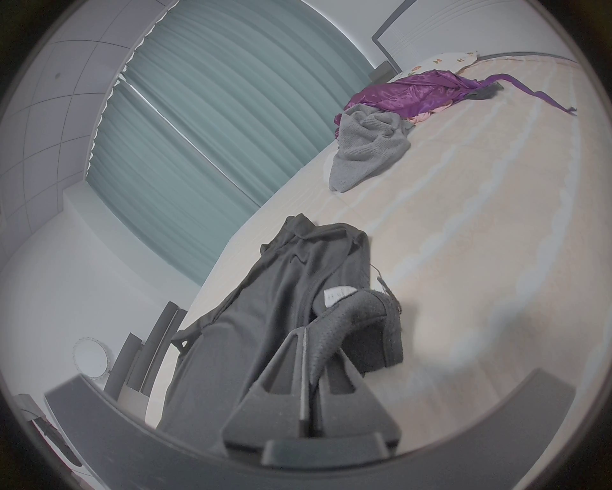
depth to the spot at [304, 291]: 17.7 cm
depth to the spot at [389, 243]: 15.4 cm
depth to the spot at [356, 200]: 25.2 cm
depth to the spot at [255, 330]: 21.0 cm
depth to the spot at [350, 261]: 17.3 cm
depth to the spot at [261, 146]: 131.1 cm
